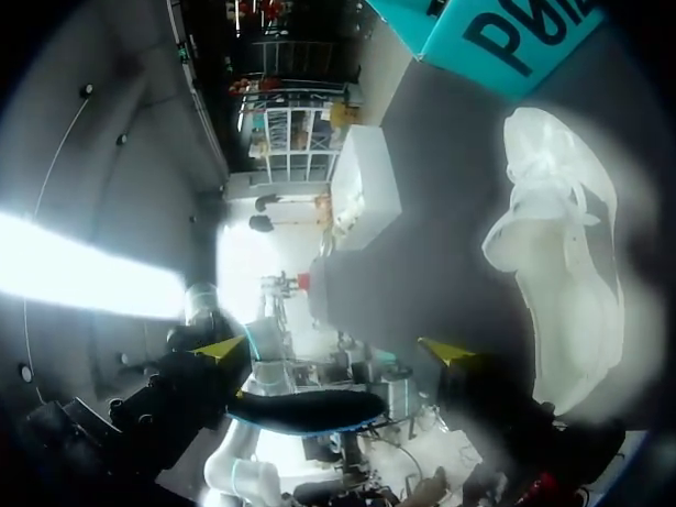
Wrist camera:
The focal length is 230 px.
Input: Which of point (302, 452) or the insole located at (306, 409) is the shorter distance from the camera?
Output: The insole located at (306, 409)
Input: Between point (208, 174) and the insole located at (306, 409), how far is it?
Output: 18.0 feet
Input: Looking at this photo, what's the depth of point (368, 374)?
Output: 7.2 feet
Input: Range to point (332, 456)?
Output: 11.0 feet
Input: Quick one: how much further out is point (165, 244) than point (425, 207)?
Output: 9.4 feet
Input: Which of these is closer to the viewer: point (283, 418) or point (208, 174)?
Output: Point (283, 418)
